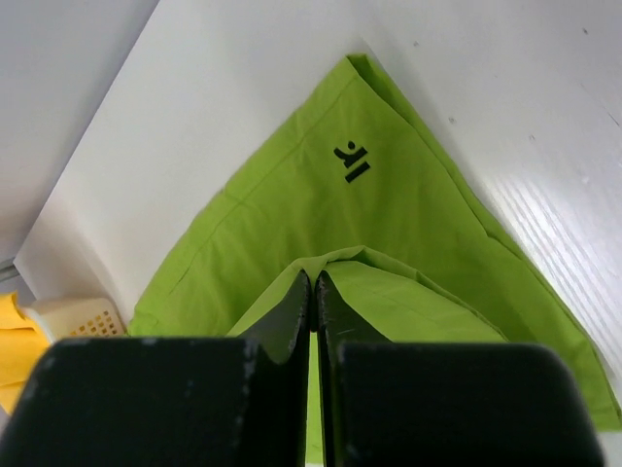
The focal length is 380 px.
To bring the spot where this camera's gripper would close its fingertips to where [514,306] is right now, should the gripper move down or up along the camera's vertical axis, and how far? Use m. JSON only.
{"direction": "down", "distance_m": 0.037}

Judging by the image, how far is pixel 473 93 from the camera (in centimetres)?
24.0

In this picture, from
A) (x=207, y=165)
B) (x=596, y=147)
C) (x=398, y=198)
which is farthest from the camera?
(x=207, y=165)

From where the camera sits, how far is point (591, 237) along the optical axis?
0.234 meters

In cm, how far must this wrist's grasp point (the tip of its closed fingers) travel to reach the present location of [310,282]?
2.5

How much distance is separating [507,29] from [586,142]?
8.2 centimetres

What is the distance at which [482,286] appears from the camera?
264mm

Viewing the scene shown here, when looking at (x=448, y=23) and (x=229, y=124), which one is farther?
(x=229, y=124)

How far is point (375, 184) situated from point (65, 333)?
17.56 inches

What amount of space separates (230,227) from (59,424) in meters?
0.352

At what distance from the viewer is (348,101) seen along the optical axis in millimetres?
266

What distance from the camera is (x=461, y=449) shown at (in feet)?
0.087

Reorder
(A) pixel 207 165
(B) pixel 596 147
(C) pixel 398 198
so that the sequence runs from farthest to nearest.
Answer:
(A) pixel 207 165 → (C) pixel 398 198 → (B) pixel 596 147

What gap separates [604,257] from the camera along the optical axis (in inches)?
9.18

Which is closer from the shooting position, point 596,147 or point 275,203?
point 596,147

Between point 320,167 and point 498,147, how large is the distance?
131 mm

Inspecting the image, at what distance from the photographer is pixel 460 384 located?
2.9 centimetres

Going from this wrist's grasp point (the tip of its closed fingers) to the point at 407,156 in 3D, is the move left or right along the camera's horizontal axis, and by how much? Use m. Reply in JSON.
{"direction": "right", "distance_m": 0.067}

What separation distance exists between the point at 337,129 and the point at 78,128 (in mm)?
301

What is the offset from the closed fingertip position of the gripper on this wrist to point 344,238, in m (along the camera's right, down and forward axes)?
(0.026, -0.010, 0.159)

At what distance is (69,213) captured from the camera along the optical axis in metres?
0.521

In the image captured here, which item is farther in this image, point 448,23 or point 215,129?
point 215,129

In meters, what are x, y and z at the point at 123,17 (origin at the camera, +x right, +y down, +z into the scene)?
(-0.153, -0.170, 0.297)

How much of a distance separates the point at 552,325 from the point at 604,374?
0.048 meters

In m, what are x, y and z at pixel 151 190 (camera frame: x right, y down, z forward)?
(-0.183, -0.045, 0.417)

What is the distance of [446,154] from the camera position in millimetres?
256

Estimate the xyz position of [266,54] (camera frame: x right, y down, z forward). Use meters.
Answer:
(-0.038, -0.140, 0.298)
